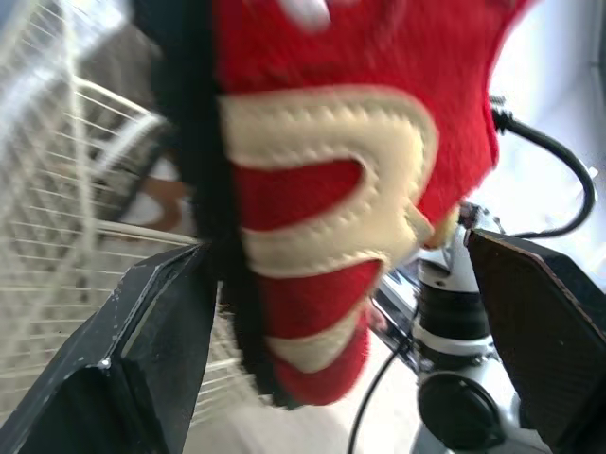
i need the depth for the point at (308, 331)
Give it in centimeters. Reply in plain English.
The point at (308, 331) is at a depth of 9.6 centimeters.
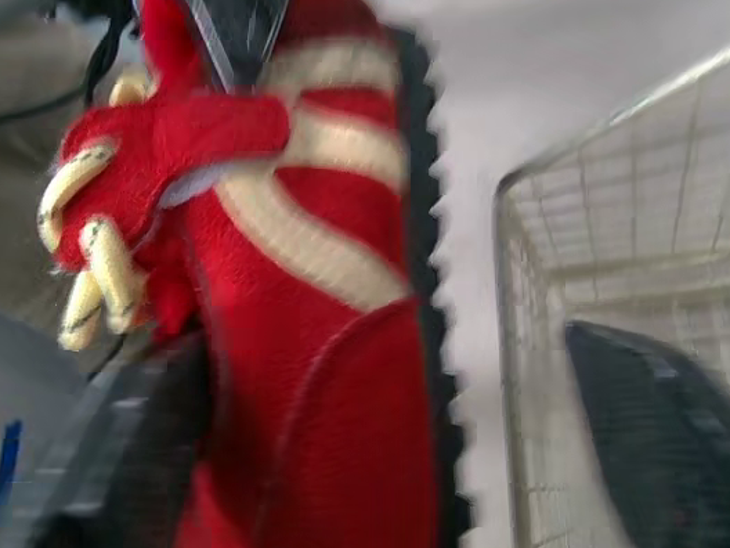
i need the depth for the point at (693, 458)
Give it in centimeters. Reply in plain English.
The point at (693, 458) is at a depth of 6.7 centimeters.
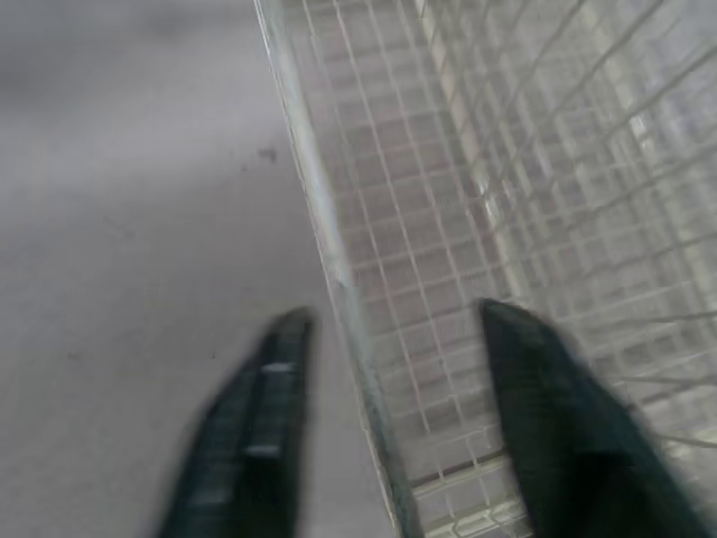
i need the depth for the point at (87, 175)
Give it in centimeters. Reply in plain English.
The point at (87, 175) is at a depth of 16.7 centimeters.
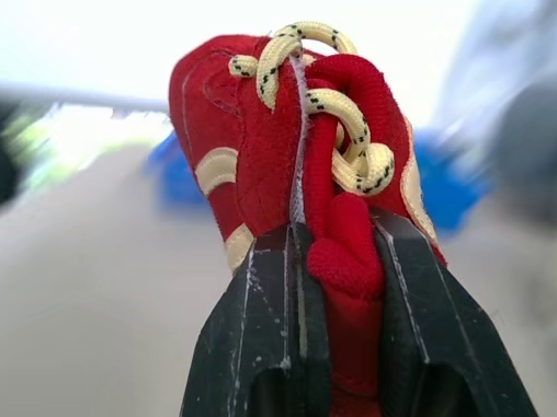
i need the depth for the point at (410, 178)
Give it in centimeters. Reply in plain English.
The point at (410, 178) is at a depth of 9.7 centimeters.
